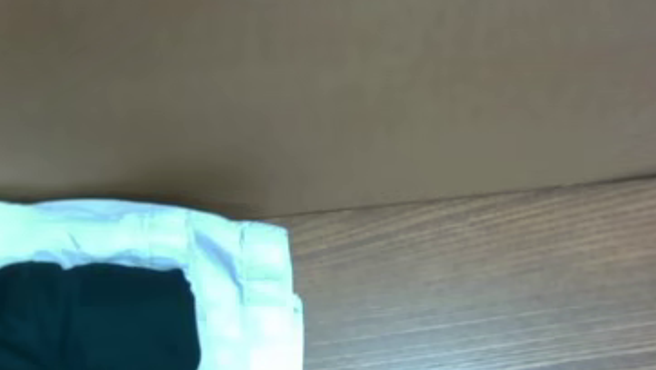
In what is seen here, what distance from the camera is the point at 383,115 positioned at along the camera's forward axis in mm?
421

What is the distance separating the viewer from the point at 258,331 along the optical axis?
419 mm

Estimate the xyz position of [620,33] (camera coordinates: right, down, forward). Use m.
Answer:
(0.179, -0.092, 0.389)

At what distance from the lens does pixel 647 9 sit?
0.374 m

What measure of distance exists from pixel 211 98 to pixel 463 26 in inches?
6.08

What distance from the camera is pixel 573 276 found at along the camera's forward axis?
541 mm

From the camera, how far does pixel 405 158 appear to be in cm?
48.2

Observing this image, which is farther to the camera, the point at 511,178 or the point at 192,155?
the point at 511,178

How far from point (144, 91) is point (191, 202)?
157 millimetres

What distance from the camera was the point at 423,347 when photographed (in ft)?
1.625

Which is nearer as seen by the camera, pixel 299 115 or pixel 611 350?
pixel 299 115

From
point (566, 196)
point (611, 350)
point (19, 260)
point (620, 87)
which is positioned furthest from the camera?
point (566, 196)

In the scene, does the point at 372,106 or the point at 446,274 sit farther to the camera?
the point at 446,274

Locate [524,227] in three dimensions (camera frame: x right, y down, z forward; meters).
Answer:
(0.180, 0.040, 0.565)

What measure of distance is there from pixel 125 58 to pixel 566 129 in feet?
1.120

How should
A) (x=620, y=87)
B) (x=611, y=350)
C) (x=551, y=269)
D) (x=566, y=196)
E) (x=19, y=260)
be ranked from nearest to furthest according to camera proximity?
(x=19, y=260), (x=620, y=87), (x=611, y=350), (x=551, y=269), (x=566, y=196)

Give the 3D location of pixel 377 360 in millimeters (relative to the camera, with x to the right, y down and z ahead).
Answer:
(41, 145, 486)

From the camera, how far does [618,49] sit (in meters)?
0.404

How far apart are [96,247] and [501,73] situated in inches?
11.66

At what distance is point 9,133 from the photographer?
1.180ft

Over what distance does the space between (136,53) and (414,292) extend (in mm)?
317

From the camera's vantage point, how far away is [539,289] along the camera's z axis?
532mm

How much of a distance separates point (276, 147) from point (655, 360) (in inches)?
14.23
